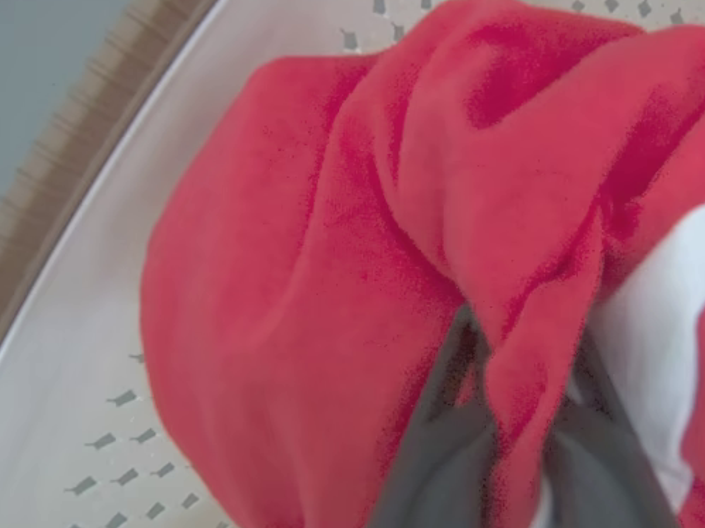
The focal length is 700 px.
- How long would a straight line from the point at (23, 47) to the point at (174, 13) be? Report lengths in metres. Leave out the unit.
= 0.231
- Can you tell how far the point at (17, 493) is from the camera? Report lengths in metres. Leave out the unit.
= 0.200
- distance from camera to the point at (61, 479)? Report lengths in metres. Leave out the unit.
= 0.208
- Guess how far the point at (23, 47) is from the lens. Report lengths in metres. Leave out the unit.
= 0.353
- How far from the camera would you say the point at (389, 10) is? Report lengths in metres. Leave out the unit.
= 0.179
